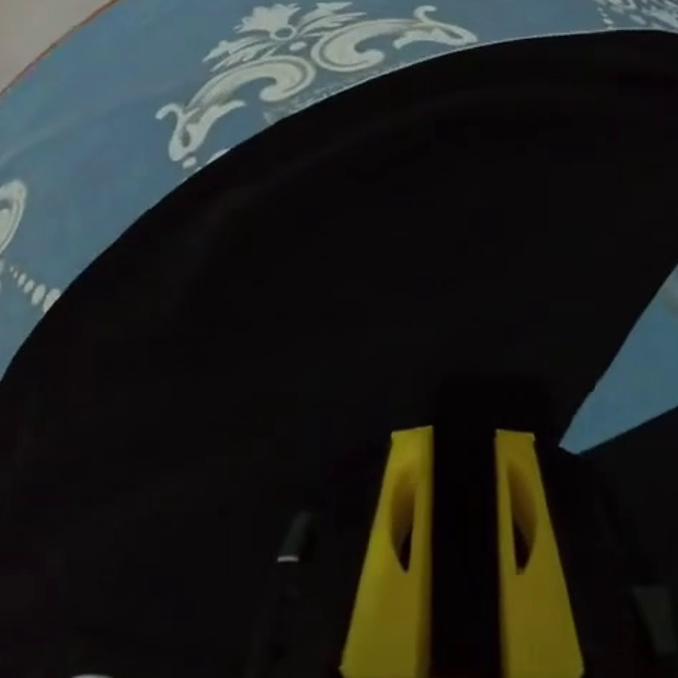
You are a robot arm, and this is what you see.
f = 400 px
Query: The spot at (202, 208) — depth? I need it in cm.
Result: It's roughly 24.8cm from the lens.
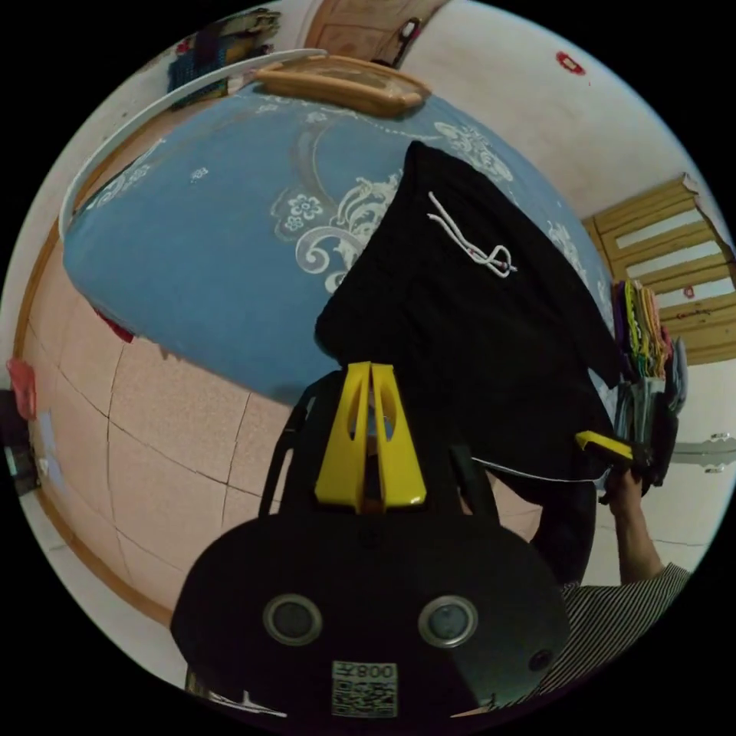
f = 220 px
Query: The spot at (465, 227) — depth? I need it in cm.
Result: It's roughly 22.9cm from the lens.
